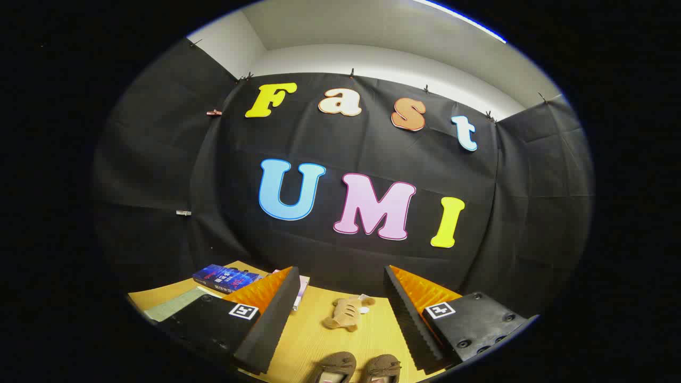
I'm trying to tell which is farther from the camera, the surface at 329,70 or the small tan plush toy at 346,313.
the surface at 329,70

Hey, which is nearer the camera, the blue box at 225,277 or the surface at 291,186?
the blue box at 225,277

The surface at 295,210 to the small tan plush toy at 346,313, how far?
22.7 inches

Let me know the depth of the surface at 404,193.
32.3 inches

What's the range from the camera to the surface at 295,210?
32.7 inches

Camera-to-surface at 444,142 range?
33.8 inches

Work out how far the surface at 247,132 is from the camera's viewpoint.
35.8 inches

